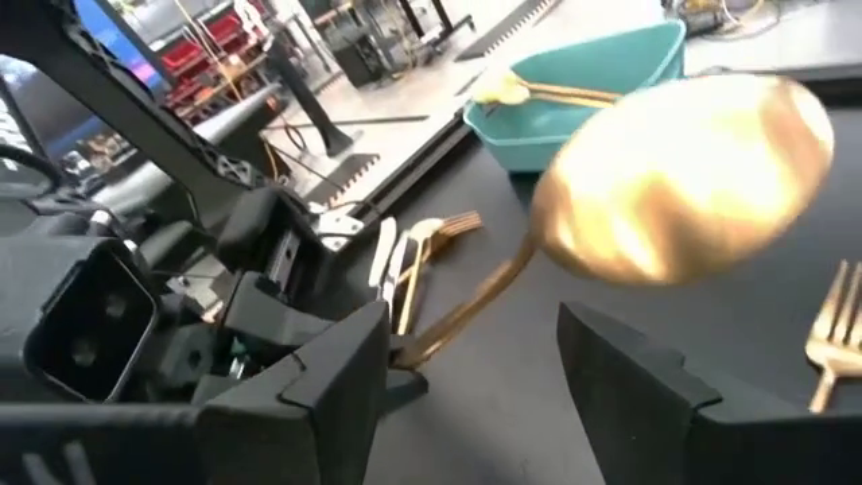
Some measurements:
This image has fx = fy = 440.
If the gripper moves right in the camera's view, relative to the gold fork near (x=833, y=350) is it heading away from it or toward it? Answer: Toward it
If the gold fork near (x=833, y=350) were moved halfway toward the handle near (x=420, y=354), would it then be left of the handle near (x=420, y=354) in the camera's view? Answer: No
